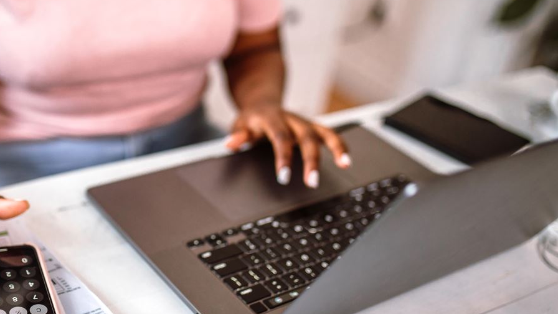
Operator: Depth to the laptop trackpad, please. Answer in a sentence.
Robot: Relative to the camera, the laptop trackpad sits at a depth of 1.008 m.
Operator: Which is the more faraway one, the smartphone at [454, 131] or the laptop keyboard? Answer in a sentence.
Robot: In this photo, of the smartphone at [454, 131] and the laptop keyboard, the more distant one is the smartphone.
Operator: What is the length of the smartphone at [454, 131] at its widest or tallest, whichever is longer? Answer in a sentence.
Robot: The span of the smartphone at [454, 131] along its longest direction is 0.158 m.
Operator: How far is it from the blue jeans at [71, 150] over to the laptop trackpad at [258, 182]? Answer in a sentence.
Robot: The actual distance between the blue jeans at [71, 150] and the laptop trackpad at [258, 182] is close to 0.285 m.
